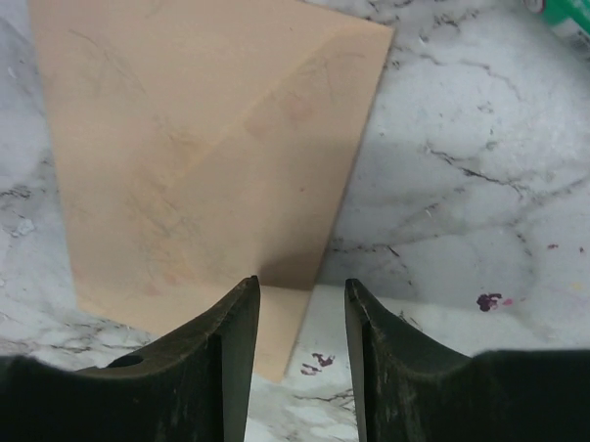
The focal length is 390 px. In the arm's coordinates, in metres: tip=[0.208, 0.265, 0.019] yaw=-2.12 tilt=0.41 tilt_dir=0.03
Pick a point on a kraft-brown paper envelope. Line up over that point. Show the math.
Kraft-brown paper envelope: pixel (207, 119)
Spot straight below the gripper: (306, 276)
Offset right in the image ≈ -0.031 m
Offset up in the image ≈ 0.062 m
Image right, in the arm's axes = (cos(yaw), sin(yaw)) = (cos(-2.12), sin(-2.12)) = (-0.522, -0.853)
Image up, in the arm's axes = (-sin(yaw), cos(yaw)) = (0.853, -0.522)
Move = offset right × image right + offset up × image up = -0.031 × (-0.522, -0.853) + 0.062 × (0.853, -0.522) = (0.069, -0.006) m
New position = tip + move = (0.208, 0.265) + (0.069, -0.006) = (0.277, 0.259) m
Length of the move = √(0.069² + (-0.006)²) = 0.069 m
Lined up to begin with (within 0.02 m)? 0.069 ≥ 0.02, so no
